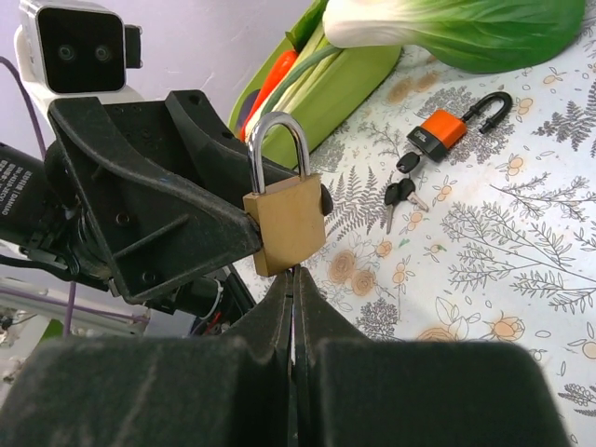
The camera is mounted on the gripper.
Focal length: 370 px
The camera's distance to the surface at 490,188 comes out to 30.0 centimetres.
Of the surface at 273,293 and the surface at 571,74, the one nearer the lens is the surface at 273,293.
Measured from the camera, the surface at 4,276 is 73.9 centimetres away.
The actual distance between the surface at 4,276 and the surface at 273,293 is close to 86.7 centimetres.
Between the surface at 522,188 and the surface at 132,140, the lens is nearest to the surface at 132,140.
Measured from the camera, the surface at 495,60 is 33.3 centimetres away.
